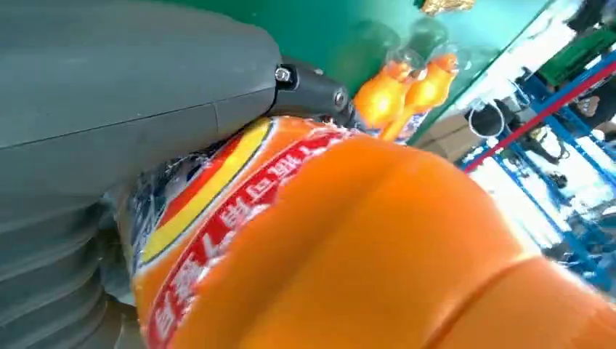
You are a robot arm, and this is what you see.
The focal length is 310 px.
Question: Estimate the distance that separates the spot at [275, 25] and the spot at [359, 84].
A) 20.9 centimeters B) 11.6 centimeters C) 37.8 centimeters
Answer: A) 20.9 centimeters

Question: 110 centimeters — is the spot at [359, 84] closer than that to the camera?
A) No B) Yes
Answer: B) Yes

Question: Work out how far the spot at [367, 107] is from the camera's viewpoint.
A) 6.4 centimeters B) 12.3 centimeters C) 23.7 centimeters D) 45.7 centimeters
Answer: D) 45.7 centimeters

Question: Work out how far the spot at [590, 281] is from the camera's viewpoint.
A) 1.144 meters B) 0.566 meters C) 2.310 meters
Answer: C) 2.310 meters

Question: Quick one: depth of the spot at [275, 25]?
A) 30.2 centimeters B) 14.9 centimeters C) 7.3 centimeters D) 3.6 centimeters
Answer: A) 30.2 centimeters

